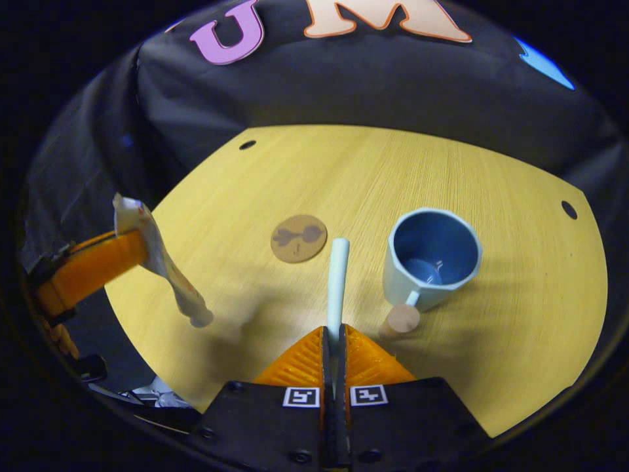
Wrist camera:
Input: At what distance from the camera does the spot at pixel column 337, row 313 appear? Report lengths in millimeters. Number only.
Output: 133
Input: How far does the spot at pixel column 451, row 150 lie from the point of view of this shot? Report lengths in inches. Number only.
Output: 14.7
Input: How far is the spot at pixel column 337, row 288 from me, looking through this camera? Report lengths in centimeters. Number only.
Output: 13.3
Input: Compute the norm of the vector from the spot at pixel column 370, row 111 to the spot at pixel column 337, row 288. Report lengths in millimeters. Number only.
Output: 517
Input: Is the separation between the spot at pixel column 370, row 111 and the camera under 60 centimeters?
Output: yes
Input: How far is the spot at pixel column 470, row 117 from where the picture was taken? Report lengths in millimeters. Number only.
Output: 304
